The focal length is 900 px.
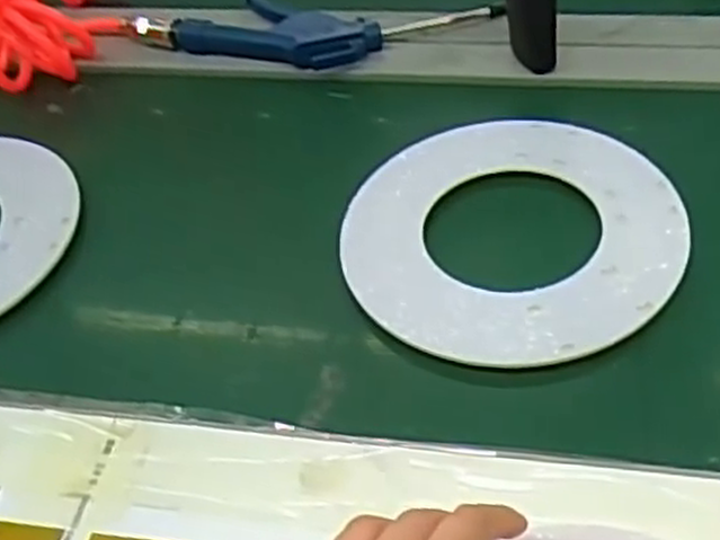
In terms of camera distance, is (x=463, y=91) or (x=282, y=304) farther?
(x=463, y=91)

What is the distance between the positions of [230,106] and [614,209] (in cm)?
28.9

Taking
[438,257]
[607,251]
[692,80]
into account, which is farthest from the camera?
[692,80]

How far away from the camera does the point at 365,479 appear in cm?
41.0

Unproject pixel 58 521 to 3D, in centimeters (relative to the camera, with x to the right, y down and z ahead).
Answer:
(-13.6, 11.4, 41.9)

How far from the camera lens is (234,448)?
0.433 meters

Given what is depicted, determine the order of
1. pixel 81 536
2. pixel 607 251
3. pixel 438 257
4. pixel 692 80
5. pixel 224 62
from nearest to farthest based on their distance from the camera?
pixel 81 536 < pixel 607 251 < pixel 438 257 < pixel 692 80 < pixel 224 62

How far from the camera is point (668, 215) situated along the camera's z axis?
495 mm

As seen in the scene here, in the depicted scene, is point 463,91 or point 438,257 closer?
point 438,257

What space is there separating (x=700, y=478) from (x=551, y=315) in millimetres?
111

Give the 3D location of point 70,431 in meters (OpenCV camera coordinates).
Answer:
(-0.140, 0.078, 0.448)

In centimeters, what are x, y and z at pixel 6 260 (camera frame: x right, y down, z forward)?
(-20.6, -0.5, 54.7)

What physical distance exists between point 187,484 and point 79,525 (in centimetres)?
5.0

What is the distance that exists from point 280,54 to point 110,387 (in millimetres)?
266

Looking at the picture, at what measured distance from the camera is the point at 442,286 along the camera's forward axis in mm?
482

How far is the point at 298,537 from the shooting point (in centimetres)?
39.4

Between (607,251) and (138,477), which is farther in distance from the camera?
(607,251)

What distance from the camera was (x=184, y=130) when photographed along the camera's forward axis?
25.34 inches

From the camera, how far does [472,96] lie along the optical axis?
0.619 m

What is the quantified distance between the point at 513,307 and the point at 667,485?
0.122 metres

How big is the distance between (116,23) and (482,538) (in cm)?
52.8

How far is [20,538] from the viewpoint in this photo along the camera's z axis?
41.8cm

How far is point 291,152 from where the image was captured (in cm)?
62.8
